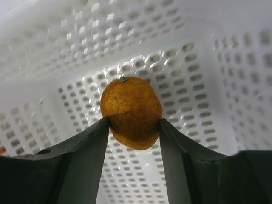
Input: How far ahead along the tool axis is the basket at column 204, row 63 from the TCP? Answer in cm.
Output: That'd be 3.8 cm.
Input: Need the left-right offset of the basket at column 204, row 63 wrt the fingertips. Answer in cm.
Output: Roughly 6.3 cm to the right.
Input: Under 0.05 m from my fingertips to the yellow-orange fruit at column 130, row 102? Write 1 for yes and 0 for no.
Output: 1
